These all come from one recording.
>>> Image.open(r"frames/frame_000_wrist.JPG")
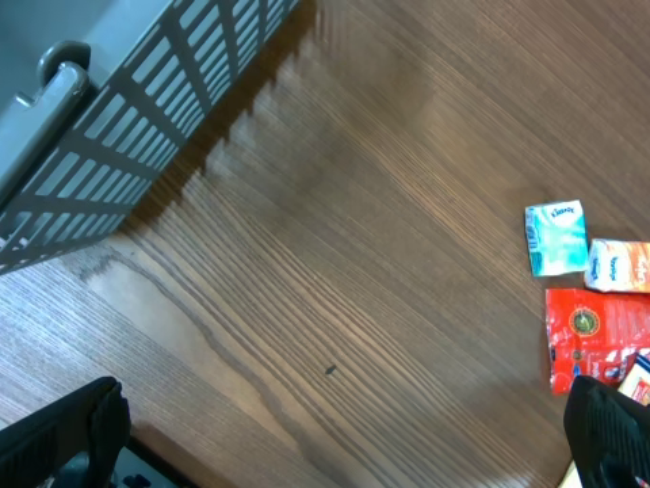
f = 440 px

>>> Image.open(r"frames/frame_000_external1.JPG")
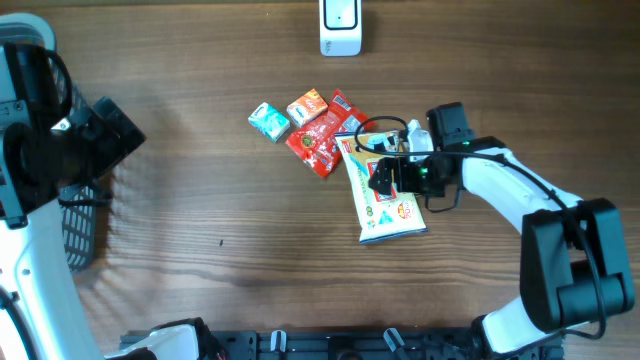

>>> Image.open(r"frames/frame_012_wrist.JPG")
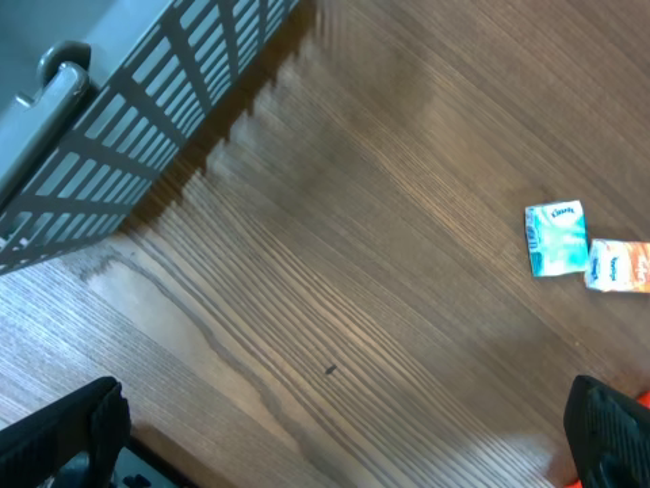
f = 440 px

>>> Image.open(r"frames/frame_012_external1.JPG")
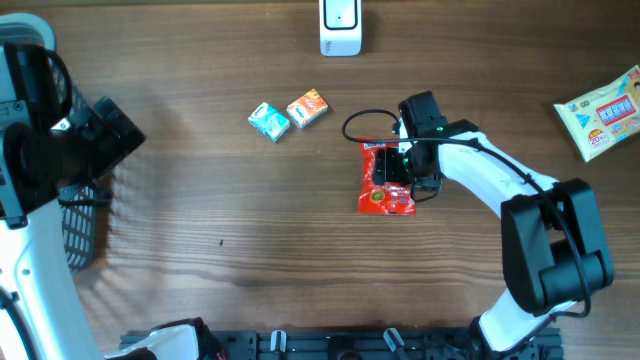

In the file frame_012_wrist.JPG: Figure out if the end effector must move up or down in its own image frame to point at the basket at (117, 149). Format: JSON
{"result": "up"}
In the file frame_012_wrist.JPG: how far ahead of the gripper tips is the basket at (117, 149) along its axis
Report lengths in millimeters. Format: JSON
{"result_mm": 180}
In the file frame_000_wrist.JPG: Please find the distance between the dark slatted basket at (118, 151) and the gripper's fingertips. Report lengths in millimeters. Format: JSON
{"result_mm": 228}
